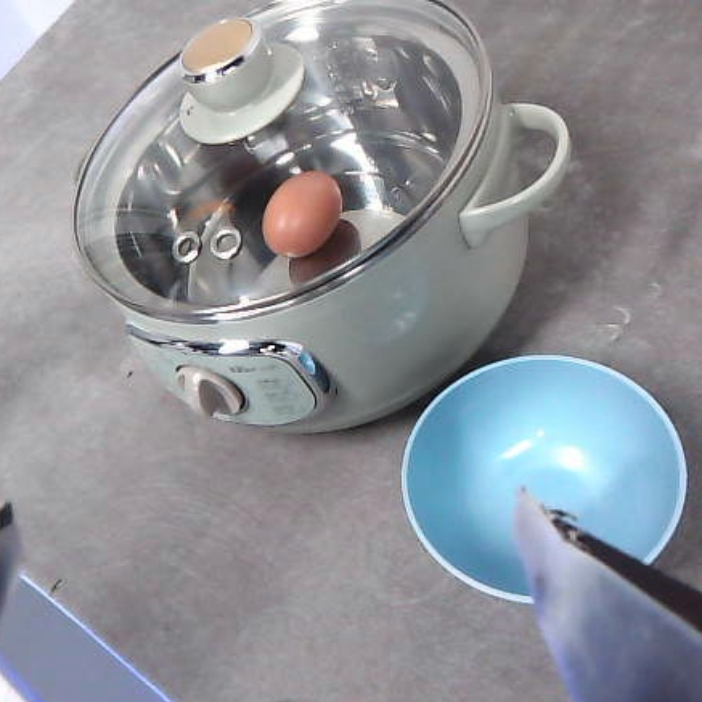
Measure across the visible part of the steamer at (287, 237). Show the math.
Real size ≈ 23.5 cm
Endpoints: (150, 368), (486, 48)
Size in pixels = √((486 - 150)² + (368 - 48)²) = 464 px
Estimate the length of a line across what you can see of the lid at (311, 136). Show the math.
Real size ≈ 23.3 cm
Endpoints: (81, 252), (482, 51)
Size in pixels = √((482 - 81)² + (252 - 51)²) = 449 px
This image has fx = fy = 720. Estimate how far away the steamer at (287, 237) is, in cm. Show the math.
Depth = focal length × real size / size in pixels = 720 × 23.5 / 464 = 36.5 cm
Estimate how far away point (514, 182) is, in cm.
36.2
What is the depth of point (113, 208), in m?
0.43
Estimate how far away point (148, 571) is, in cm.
44.0
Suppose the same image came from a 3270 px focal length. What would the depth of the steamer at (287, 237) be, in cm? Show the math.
Depth = focal length × real size / size in pixels = 3270 × 23.5 / 464 = 165.6 cm
